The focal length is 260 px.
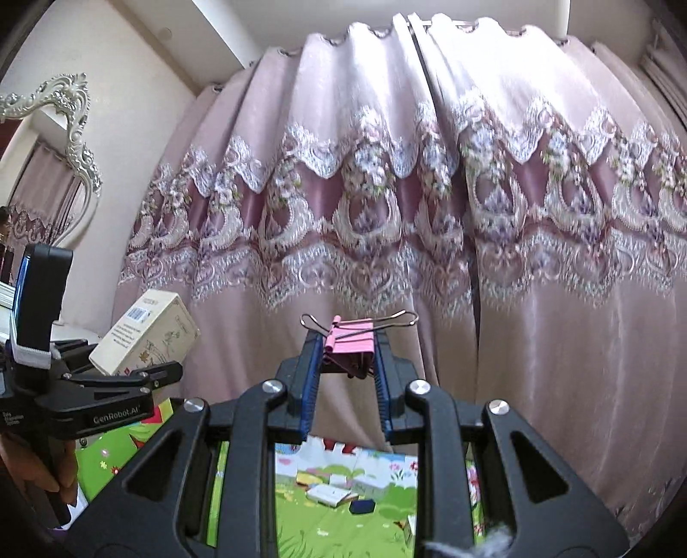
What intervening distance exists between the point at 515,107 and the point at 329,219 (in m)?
0.731

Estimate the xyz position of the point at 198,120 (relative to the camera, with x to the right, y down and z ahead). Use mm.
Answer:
(-773, -768, 1060)

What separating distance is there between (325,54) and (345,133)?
1.988ft

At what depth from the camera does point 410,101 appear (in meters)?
0.727

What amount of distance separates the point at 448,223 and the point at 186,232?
901 millimetres

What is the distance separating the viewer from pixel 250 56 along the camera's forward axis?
1102 millimetres

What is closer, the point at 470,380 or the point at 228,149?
the point at 470,380

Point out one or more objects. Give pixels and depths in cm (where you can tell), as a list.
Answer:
- green cartoon tablecloth [326, 532]
- dark blue box [362, 507]
- pink binder clip [350, 339]: 11.4 cm
- ornate mirror [56, 129]

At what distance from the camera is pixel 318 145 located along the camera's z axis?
32.41 inches

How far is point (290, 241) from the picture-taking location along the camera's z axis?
0.744 meters

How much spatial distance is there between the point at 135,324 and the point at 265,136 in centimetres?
99.0

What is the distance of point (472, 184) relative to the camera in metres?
0.587

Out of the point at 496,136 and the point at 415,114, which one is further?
the point at 415,114

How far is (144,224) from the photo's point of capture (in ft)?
2.947

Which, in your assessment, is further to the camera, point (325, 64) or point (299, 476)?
point (325, 64)

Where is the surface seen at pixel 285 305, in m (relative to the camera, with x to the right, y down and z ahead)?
(-0.168, 0.105, 0.715)

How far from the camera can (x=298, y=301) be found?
71.7cm

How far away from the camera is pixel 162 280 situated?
0.782 metres
